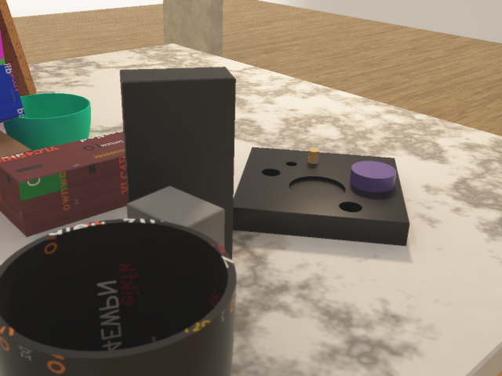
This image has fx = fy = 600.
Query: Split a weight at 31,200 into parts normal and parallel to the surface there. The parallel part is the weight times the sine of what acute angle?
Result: 90 degrees
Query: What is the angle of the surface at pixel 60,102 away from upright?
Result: 3 degrees
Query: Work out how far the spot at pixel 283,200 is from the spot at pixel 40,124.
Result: 0.286 m
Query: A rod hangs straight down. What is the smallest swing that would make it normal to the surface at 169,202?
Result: 0 degrees
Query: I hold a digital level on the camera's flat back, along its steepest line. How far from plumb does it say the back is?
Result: 25 degrees
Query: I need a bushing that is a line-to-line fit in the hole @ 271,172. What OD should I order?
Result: 0.018 m
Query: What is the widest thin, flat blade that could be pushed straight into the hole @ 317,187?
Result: 0.051 m
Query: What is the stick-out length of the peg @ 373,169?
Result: 0.014 m
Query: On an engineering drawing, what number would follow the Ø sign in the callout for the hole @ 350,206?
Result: 0.020 m
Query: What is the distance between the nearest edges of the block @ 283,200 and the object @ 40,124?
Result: 0.191 m
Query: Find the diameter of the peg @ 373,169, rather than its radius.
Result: 0.041 m
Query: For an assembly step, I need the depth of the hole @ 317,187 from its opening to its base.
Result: 0.004 m
